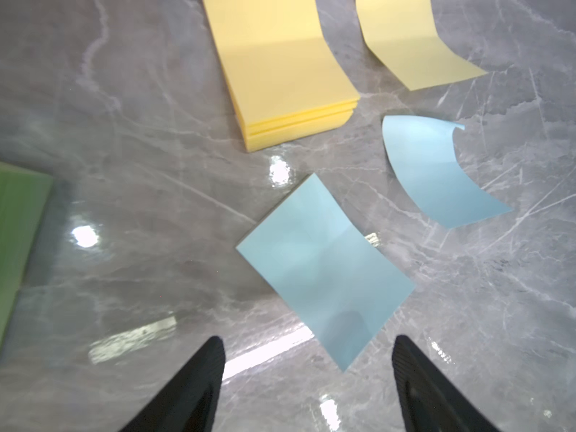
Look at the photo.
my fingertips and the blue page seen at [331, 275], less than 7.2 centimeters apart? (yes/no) yes
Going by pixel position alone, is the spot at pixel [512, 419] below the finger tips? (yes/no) yes
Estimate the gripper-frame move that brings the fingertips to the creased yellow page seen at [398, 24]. 5.1 centimeters right, 11.5 centimeters up, 10.7 centimeters forward
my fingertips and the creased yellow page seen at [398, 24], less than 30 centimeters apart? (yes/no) yes
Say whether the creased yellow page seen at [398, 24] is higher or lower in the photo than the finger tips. higher
